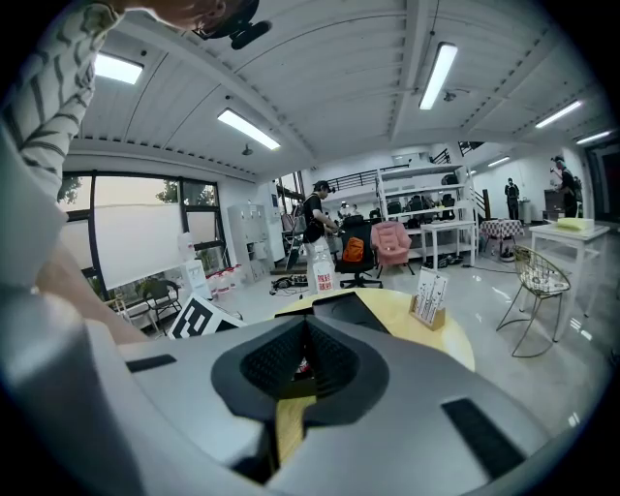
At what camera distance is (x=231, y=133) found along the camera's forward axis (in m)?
1.99

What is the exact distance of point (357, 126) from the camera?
2385mm

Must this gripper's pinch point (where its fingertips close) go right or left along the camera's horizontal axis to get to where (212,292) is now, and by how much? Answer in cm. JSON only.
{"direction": "left", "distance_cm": 179.7}

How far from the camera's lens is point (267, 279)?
3277 millimetres

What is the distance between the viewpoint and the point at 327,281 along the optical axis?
0.51 metres

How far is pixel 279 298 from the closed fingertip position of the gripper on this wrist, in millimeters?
2338

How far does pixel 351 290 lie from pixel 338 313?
28.5 cm

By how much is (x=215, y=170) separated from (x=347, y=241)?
3230 millimetres

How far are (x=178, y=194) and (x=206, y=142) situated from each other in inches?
48.33

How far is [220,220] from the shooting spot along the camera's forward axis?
324.8cm

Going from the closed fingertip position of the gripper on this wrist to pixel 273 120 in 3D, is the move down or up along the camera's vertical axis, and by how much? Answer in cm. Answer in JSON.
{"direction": "up", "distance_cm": 194.0}

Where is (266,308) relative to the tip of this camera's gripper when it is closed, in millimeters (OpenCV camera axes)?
(-613, 857, 1903)

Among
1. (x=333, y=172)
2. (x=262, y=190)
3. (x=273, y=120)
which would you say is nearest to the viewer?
(x=273, y=120)

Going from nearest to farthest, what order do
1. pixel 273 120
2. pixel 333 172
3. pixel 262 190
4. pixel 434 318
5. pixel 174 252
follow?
pixel 434 318
pixel 273 120
pixel 174 252
pixel 262 190
pixel 333 172

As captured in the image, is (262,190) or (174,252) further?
(262,190)

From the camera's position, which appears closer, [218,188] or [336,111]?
[336,111]

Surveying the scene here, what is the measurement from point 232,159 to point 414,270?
439.0 cm

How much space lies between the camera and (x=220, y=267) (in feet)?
10.83

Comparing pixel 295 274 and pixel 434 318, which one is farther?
pixel 295 274

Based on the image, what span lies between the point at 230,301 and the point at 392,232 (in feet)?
10.72

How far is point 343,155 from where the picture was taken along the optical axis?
10.541ft

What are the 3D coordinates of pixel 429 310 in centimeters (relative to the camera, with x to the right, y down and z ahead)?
(31.5, 16.8, 30.3)

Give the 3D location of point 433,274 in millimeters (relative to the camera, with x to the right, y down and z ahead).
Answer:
(319, 72, 308)

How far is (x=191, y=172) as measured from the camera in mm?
2444

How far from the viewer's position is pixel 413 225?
3.96 m

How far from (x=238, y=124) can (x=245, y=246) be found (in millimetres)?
2327

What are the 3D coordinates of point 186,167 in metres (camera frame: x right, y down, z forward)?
(-2.553, -1.654, 2.298)
